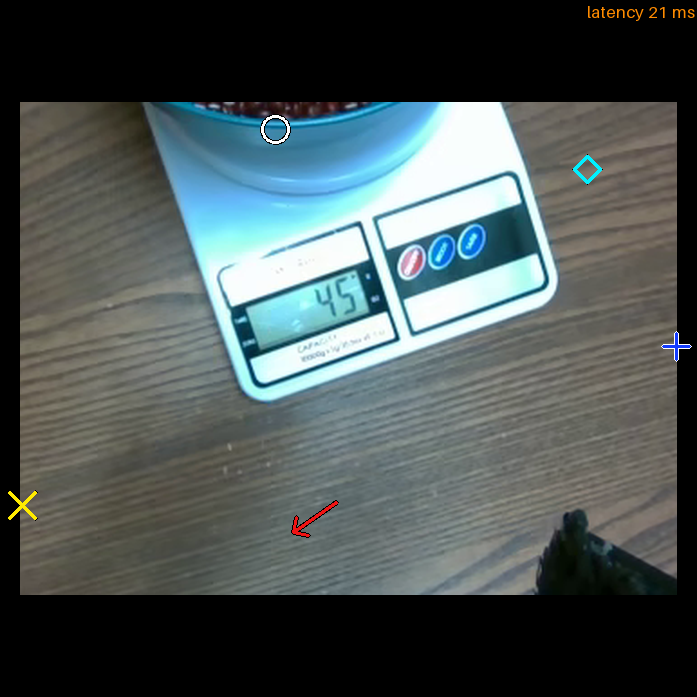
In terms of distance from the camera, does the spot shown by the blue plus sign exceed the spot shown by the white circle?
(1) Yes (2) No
1

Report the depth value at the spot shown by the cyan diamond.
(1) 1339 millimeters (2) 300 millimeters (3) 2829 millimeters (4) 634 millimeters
2

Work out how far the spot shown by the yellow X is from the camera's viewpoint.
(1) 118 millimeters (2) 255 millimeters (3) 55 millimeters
2

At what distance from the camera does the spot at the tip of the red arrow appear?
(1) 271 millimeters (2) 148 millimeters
1

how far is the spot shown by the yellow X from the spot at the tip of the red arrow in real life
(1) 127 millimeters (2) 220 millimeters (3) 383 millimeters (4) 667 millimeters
1

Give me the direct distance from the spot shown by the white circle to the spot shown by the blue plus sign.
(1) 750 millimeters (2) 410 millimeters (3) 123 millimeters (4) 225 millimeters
4

